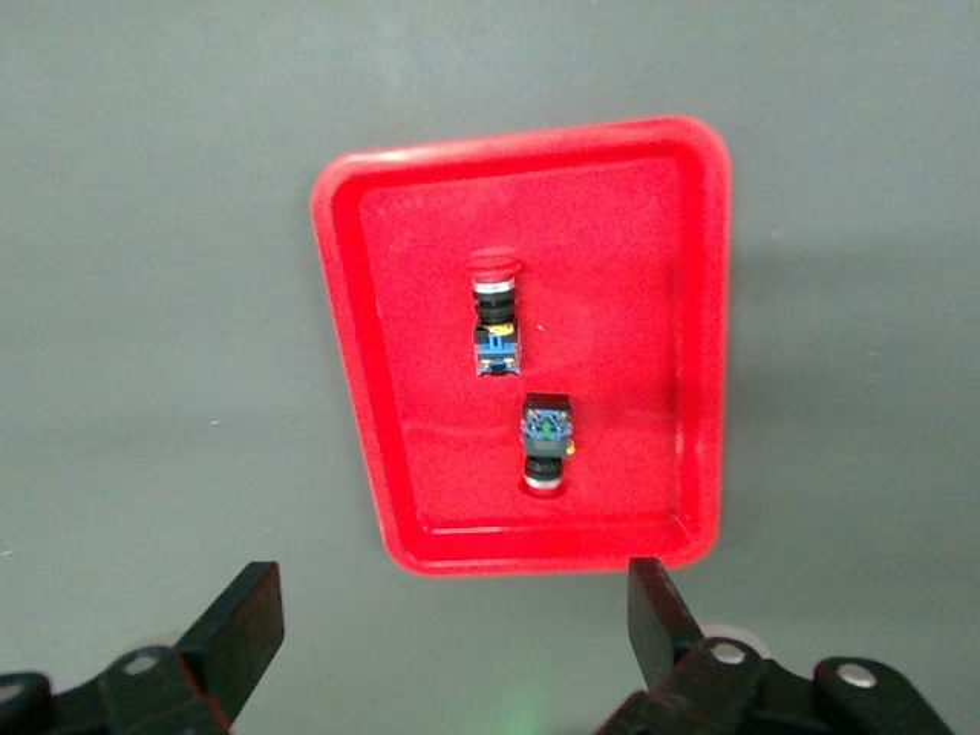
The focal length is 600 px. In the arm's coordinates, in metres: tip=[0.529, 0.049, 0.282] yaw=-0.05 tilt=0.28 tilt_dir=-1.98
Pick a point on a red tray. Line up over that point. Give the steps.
Red tray: pixel (610, 213)
Where the gripper would land: (515, 337)
Offset right in the picture ≈ 0.062 m
Offset up in the picture ≈ 0.077 m
Picture right, in the arm's axes = (cos(yaw), sin(yaw)) = (cos(-0.05), sin(-0.05)) = (0.999, -0.050)
Picture up, in the arm's axes = (-sin(yaw), cos(yaw)) = (0.050, 0.999)
Move = offset right · picture right + offset up · picture up = 0.062 · (0.999, -0.050) + 0.077 · (0.050, 0.999) = (0.066, 0.074) m
Target = tip + move = (0.529, 0.049) + (0.066, 0.074) = (0.595, 0.123) m
Distance to move = √(0.066² + 0.074²) = 0.099 m
Lined up to begin with (within 0.02 m)? 0.099 ≥ 0.02, so no
